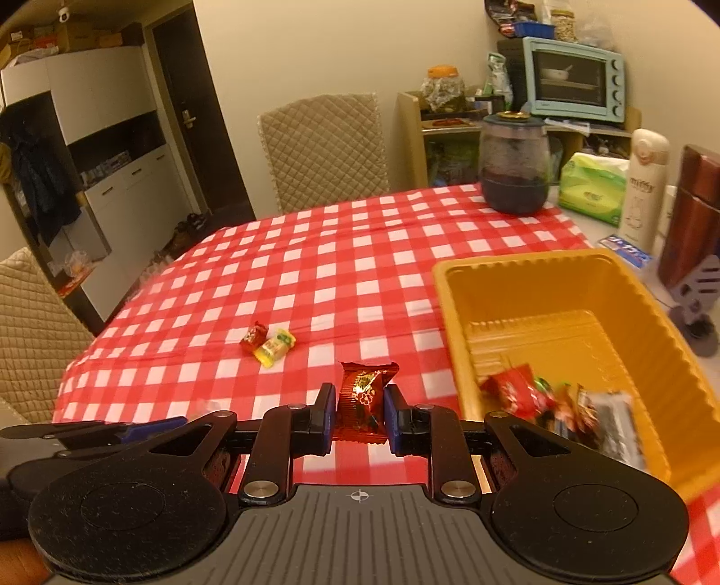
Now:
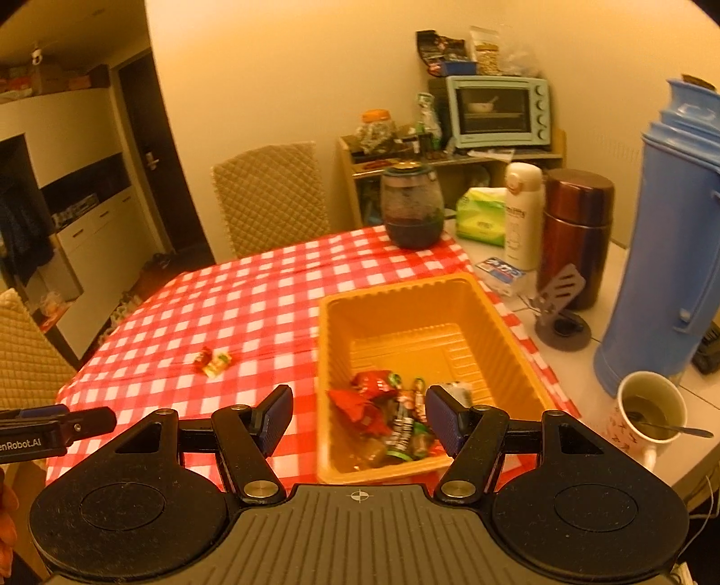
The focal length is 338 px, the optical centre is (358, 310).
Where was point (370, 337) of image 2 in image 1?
[491, 321]
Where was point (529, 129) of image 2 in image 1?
[604, 104]
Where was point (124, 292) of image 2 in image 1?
[156, 251]
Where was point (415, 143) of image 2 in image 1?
[489, 103]
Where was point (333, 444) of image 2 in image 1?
hidden
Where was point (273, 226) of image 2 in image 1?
[325, 183]
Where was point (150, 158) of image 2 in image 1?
[187, 116]
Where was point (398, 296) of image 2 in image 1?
[534, 270]
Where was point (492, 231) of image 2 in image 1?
[601, 204]
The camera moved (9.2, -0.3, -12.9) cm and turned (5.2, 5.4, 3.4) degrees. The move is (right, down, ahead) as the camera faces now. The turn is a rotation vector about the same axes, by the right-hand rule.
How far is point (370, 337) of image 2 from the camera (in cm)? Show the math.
In image 1: (491, 321)
Lens distortion: too large to triangulate
Estimated depth: about 47.4 cm
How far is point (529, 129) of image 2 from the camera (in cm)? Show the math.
In image 1: (604, 104)
Lens distortion: too large to triangulate
Estimated depth: about 110.1 cm
